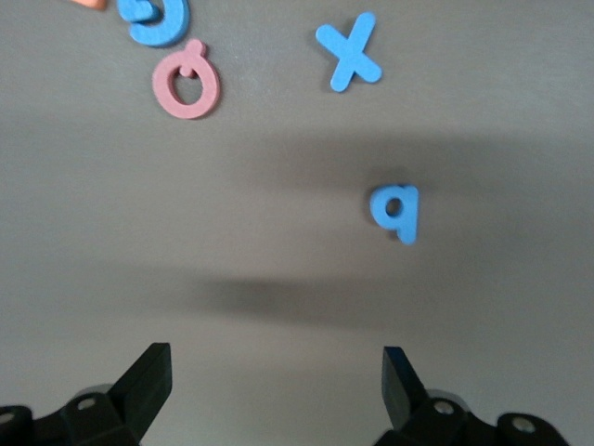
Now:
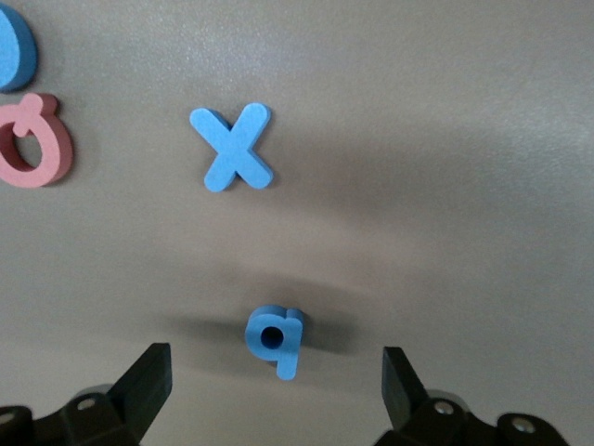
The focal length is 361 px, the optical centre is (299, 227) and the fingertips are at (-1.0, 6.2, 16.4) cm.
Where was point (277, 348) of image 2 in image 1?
[399, 217]
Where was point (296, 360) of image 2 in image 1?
[415, 226]
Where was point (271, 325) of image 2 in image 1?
[393, 196]
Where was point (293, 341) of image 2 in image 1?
[412, 209]
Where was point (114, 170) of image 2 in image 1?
[255, 92]
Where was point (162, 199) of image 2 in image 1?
[295, 108]
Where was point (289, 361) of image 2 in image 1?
[409, 227]
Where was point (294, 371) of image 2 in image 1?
[414, 235]
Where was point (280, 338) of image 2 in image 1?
[401, 207]
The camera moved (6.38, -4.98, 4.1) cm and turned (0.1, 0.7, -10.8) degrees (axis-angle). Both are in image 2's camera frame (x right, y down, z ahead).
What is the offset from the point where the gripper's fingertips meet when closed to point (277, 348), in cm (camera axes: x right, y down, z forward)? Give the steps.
Match in image 1: (399, 217)
Lens distortion: small
With the camera's turn undone = (399, 217) rotated by (-0.1, -0.7, 10.8) degrees = (394, 236)
Disparity in x = 394 − 277 = 117 px
Pixels from centre = 394 − 299 = 95 px
Depth = (focal length × move right − pixels from centre × move ahead) ÷ disparity = (361 × 6.38 − 95 × 4.1) ÷ 117 = (2303.18 − 389.5) ÷ 117 = 1913.68 ÷ 117 = 16.4 cm
Right of the camera = (x − centre x) × depth ÷ focal length = (277 − 299) × 16.4 ÷ 361 = -1.0 cm
Down from the camera = (y − centre y) × depth ÷ focal length = (348 − 227) × 16.4 ÷ 361 = 5.5 cm
From the fingertips = (right, down, depth) − fingertips = (-1.0, 5.5, 16.4) − (-1.0, 6.2, 16.4) = (0.0, -0.7, 0.0) cm
Would closing now pinch that exact spot? yes
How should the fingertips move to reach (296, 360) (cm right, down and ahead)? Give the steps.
Match in image 1: (415, 226)
Lens distortion: small
With the camera's turn undone = (415, 226) rotated by (-0.1, -0.7, 10.8) degrees = (408, 248)
Disparity in x = 408 − 296 = 112 px
Pixels from centre = 408 − 299 = 109 px
Depth = (focal length × move right − pixels from centre × move ahead) ÷ disparity = (361 × 6.38 − 109 × 4.1) ÷ 112 = (2303.18 − 446.9) ÷ 112 = 1856.28 ÷ 112 = 16.6 cm
Right of the camera = (x − centre x) × depth ÷ focal length = (296 − 299) × 16.6 ÷ 361 = -0.1 cm
Down from the camera = (y − centre y) × depth ÷ focal length = (360 − 227) × 16.6 ÷ 361 = 6.1 cm
From the fingertips = (right, down, depth) − fingertips = (-0.1, 6.1, 16.6) − (-1.0, 6.2, 16.4) = (0.9, -0.1, 0.2) cm
Would closing now pinch that exact spot? yes
